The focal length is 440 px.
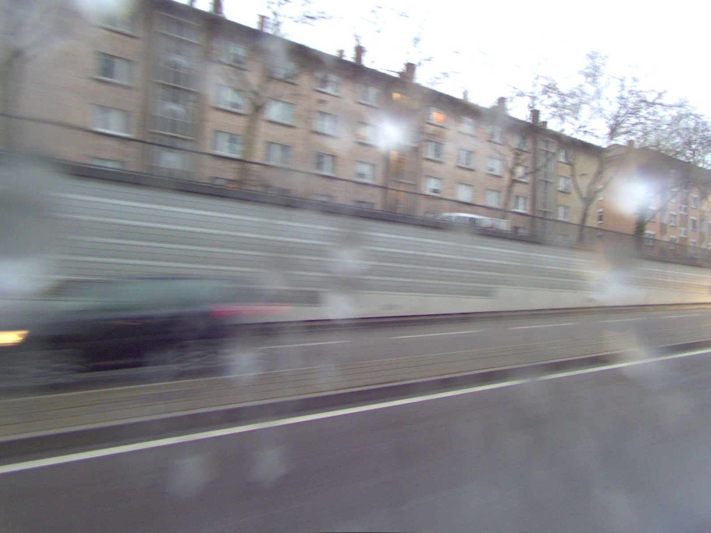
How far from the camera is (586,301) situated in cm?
2186

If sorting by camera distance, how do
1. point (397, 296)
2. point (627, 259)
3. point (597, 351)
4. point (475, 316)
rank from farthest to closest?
1. point (627, 259)
2. point (475, 316)
3. point (397, 296)
4. point (597, 351)

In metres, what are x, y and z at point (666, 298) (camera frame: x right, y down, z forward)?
(18.65, 1.86, 25.89)

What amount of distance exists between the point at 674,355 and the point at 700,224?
6326 cm

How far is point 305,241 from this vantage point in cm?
1447

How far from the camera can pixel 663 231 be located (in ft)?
171

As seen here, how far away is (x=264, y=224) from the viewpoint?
1381cm

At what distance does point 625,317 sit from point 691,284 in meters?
7.66

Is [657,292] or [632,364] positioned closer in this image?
[632,364]

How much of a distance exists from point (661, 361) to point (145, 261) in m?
12.2

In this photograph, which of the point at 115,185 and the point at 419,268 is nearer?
the point at 115,185

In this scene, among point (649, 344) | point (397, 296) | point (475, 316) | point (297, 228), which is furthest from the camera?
point (475, 316)

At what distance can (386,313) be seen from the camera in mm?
16086

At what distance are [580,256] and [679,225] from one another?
4426 cm

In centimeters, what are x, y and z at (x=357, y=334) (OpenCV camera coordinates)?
(5, 228, 1532)

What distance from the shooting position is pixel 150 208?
12.2 meters

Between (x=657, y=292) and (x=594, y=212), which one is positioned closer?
(x=657, y=292)

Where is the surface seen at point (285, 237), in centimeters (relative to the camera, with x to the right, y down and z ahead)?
(-226, -88, 1413)

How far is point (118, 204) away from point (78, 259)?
1.69 meters

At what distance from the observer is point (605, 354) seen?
721cm

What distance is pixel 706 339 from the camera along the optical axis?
350 inches

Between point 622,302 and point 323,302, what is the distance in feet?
59.5

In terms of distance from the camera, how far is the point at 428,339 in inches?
665
